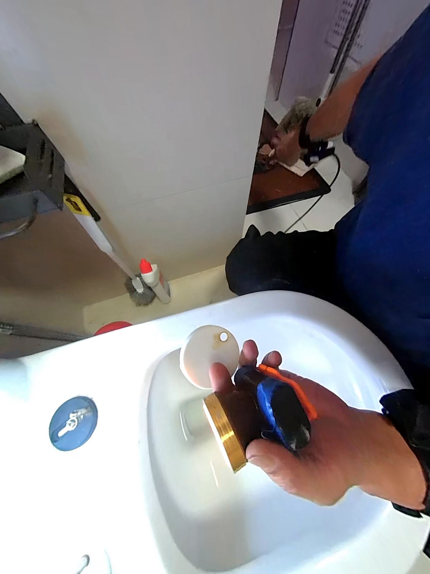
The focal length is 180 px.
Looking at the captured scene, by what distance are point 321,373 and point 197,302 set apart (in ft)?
1.656

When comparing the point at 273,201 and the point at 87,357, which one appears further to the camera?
the point at 273,201

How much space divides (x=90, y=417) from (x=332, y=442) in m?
0.282

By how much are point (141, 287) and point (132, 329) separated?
366 mm

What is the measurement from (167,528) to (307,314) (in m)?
0.343

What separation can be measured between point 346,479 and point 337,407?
0.056m

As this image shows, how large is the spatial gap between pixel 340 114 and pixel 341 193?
2.155ft

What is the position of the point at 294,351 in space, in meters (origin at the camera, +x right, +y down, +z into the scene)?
(0.162, 0.131, 0.375)

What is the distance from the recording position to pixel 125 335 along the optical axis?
0.971 feet

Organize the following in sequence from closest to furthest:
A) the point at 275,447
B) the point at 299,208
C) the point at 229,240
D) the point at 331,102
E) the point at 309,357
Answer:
the point at 275,447
the point at 309,357
the point at 331,102
the point at 229,240
the point at 299,208

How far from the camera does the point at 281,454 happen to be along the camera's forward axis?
119 millimetres

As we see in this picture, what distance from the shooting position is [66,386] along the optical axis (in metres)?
0.272

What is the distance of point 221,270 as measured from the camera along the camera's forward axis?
77.1cm

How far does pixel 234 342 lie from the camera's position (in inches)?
7.66

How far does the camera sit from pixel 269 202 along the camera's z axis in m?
0.929

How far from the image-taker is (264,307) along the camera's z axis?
31.1 cm

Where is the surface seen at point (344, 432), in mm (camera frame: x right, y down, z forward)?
(112, 126, 160)

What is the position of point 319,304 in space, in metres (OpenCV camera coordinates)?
(0.174, 0.029, 0.308)

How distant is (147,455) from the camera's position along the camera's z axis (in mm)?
264

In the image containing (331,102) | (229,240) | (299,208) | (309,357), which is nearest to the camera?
(309,357)

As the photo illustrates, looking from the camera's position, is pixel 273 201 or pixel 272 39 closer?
pixel 272 39

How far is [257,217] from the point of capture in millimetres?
899
